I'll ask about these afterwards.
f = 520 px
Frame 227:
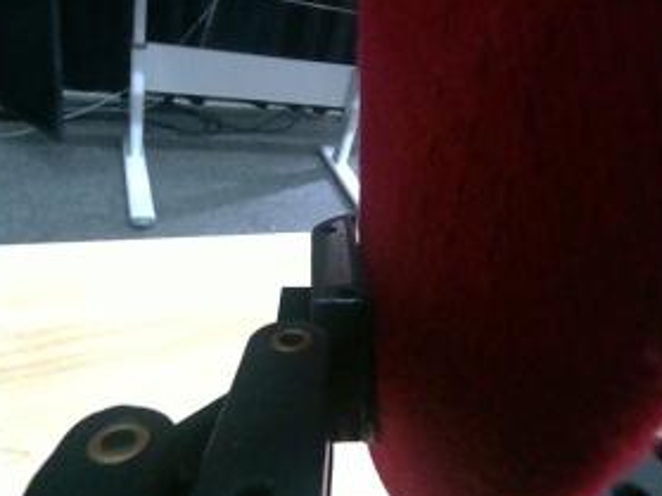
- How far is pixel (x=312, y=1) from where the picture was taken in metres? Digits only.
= 1.77
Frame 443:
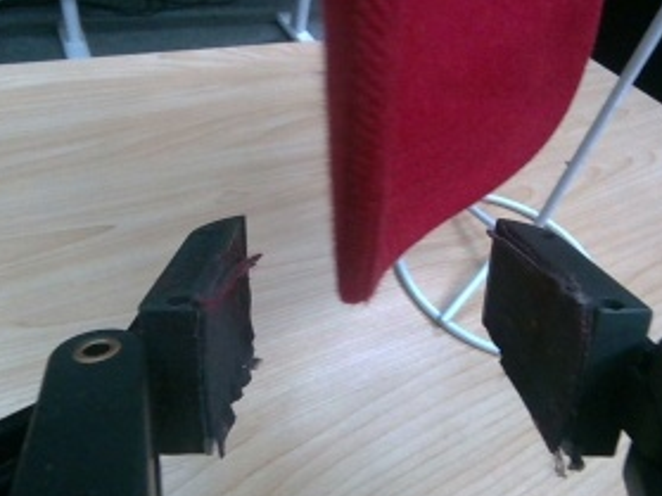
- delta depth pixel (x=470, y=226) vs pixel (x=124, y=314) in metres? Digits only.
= 0.10
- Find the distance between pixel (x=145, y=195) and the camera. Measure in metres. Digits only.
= 0.31
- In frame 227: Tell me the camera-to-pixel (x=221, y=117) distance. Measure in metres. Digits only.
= 2.03
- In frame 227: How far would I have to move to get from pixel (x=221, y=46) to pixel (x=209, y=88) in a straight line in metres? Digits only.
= 0.25
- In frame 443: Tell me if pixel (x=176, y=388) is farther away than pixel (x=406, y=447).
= no
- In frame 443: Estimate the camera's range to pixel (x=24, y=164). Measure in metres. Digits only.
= 0.31
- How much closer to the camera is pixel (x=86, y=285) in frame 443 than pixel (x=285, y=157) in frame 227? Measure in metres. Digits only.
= 1.63
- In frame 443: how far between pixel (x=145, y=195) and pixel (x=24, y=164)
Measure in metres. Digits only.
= 0.08
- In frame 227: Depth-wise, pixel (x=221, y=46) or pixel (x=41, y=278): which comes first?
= pixel (x=41, y=278)
